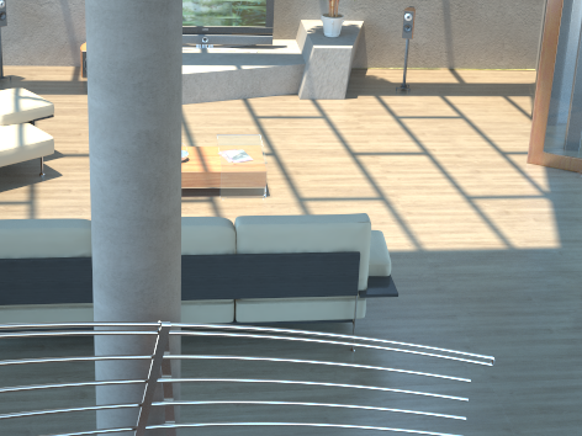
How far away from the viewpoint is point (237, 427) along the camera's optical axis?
6.61 metres

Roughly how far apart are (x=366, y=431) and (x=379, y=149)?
15.4ft

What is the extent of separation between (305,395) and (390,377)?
0.60 m

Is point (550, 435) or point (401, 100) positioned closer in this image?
point (550, 435)

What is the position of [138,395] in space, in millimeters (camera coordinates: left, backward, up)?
(666, -4890, -778)

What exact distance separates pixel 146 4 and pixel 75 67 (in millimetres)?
9007

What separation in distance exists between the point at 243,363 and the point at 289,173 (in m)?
3.28

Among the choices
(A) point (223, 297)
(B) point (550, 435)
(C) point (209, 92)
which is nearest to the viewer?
(B) point (550, 435)

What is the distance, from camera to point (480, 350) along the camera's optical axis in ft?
24.6

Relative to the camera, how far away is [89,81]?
173 inches

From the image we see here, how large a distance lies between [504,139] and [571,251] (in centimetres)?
258

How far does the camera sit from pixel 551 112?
34.1 ft

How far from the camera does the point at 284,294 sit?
23.5 ft

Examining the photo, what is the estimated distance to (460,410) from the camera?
6.84 m

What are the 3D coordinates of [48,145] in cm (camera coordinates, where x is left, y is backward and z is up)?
(214, -973, 64)

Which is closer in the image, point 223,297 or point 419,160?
point 223,297

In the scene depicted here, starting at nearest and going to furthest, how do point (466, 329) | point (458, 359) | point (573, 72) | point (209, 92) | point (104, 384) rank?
point (104, 384) < point (458, 359) < point (466, 329) < point (573, 72) < point (209, 92)

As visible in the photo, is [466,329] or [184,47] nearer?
[466,329]

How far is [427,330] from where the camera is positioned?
7.71 metres

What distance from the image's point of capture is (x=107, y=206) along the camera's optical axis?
14.9 feet

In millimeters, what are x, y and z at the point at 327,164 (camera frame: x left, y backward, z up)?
(-349, -10442, 515)

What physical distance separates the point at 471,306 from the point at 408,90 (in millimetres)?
5047

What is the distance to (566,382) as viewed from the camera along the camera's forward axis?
23.5 ft
